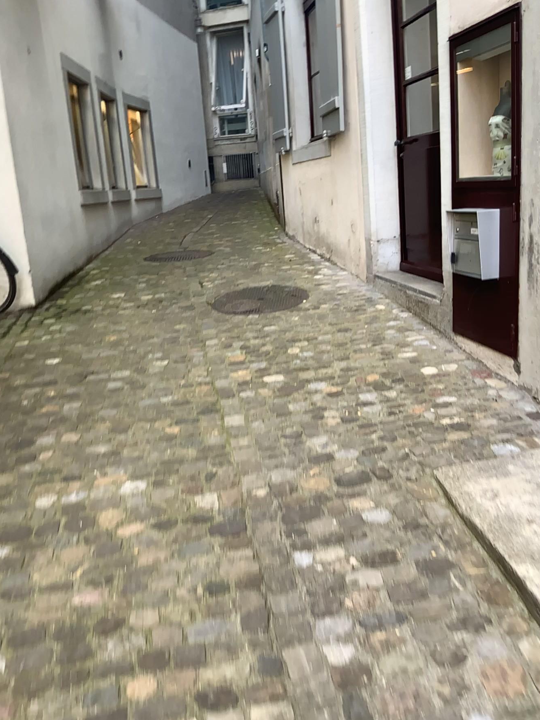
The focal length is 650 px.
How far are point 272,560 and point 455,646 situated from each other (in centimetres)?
60

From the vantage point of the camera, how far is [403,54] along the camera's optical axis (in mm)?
4482

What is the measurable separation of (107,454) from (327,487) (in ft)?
3.19

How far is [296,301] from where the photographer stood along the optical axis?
4598 mm

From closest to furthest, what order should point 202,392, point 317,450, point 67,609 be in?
point 67,609 → point 317,450 → point 202,392

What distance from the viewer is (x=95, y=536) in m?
2.22

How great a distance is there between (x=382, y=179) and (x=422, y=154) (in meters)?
0.32

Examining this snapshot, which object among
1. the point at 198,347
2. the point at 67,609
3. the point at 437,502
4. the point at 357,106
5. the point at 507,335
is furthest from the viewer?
the point at 357,106

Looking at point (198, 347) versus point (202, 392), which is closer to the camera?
point (202, 392)

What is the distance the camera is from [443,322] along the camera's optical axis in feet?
11.9

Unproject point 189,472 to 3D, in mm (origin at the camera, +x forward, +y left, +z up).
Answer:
(2560, 314, -440)

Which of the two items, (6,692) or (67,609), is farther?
(67,609)

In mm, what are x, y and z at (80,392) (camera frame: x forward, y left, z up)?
(3401, 992, -172)

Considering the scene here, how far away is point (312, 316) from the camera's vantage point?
13.9 ft

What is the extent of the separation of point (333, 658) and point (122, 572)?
0.72m

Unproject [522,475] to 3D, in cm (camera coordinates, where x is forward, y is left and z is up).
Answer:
(226, -88, -40)

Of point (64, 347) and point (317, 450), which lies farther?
point (64, 347)

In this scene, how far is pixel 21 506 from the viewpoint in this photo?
8.04 ft

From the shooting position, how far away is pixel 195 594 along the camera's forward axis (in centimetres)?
193

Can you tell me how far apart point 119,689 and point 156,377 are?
6.65ft

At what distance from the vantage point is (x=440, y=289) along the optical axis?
3.76 m

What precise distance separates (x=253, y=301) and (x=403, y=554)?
2.93m

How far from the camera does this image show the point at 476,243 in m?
3.09
